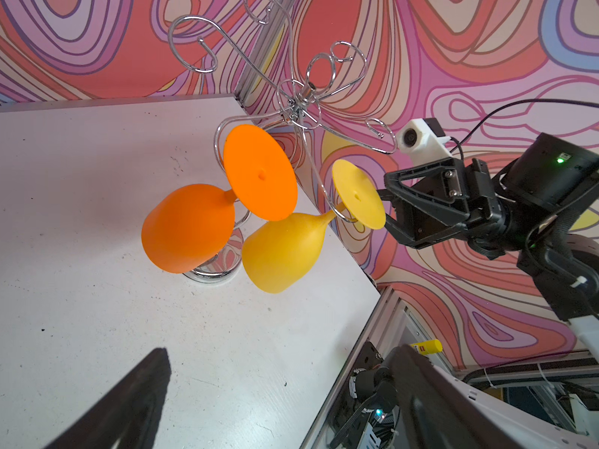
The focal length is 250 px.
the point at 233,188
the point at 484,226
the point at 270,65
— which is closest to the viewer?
the point at 233,188

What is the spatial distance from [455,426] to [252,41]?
32.91 inches

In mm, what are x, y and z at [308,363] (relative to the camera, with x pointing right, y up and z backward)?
(15, -252, -496)

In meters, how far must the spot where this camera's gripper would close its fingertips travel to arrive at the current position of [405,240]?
0.255

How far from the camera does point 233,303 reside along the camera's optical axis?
0.459 m

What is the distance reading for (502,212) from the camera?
0.975ft

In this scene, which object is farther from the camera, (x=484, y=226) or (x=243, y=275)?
(x=243, y=275)

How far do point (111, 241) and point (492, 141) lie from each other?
716mm

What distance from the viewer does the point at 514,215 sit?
0.301 meters

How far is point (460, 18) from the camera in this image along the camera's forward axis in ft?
1.588

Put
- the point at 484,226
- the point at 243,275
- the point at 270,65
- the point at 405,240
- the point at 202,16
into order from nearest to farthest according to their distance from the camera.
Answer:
the point at 484,226
the point at 405,240
the point at 243,275
the point at 202,16
the point at 270,65

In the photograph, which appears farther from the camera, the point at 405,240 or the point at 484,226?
the point at 405,240

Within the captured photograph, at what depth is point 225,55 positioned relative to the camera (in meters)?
0.666

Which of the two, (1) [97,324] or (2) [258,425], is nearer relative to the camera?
(1) [97,324]

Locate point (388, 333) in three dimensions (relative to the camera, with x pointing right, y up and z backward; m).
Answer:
(0.224, -0.261, -0.669)

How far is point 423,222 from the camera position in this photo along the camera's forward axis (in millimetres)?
303

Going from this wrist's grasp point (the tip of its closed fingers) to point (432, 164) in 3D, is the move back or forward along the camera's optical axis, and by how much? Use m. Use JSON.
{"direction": "forward", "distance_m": 0.176}

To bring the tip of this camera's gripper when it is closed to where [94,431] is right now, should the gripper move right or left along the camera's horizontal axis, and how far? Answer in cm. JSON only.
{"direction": "left", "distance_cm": 3.9}

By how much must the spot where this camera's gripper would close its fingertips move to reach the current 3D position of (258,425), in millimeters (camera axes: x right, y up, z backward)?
(-57, -246, -301)

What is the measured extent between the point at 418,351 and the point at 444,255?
222 millimetres

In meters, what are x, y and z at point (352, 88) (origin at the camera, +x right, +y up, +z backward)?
(0.128, 0.315, -0.630)

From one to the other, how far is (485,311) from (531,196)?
1.553 ft

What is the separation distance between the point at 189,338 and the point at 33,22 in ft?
1.721

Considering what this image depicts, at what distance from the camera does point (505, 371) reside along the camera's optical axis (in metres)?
0.663

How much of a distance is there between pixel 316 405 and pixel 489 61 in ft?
2.183

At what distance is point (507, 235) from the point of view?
302 millimetres

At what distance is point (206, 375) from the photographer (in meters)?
0.381
